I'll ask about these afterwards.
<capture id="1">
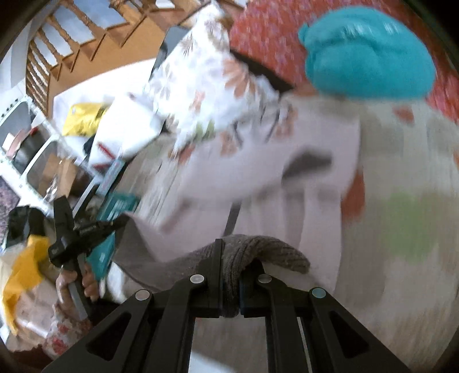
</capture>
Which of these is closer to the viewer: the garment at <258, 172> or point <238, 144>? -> The garment at <258, 172>.
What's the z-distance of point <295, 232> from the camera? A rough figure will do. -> 9 in.
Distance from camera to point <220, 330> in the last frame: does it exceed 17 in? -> No.
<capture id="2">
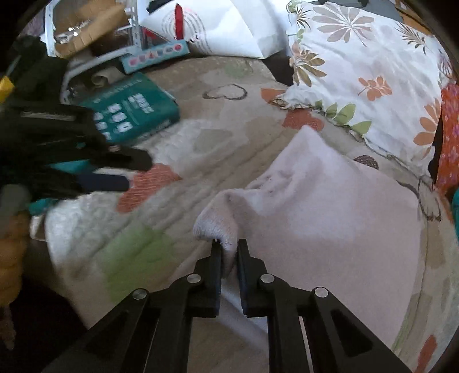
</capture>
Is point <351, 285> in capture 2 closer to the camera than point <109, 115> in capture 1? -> Yes.
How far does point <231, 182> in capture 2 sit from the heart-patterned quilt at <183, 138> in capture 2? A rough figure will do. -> 5 in.
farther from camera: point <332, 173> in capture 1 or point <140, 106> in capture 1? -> Point <140, 106> in capture 1.
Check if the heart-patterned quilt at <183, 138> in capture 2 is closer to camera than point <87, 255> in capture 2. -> No.
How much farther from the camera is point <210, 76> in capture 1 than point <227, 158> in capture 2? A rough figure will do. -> 8 in.
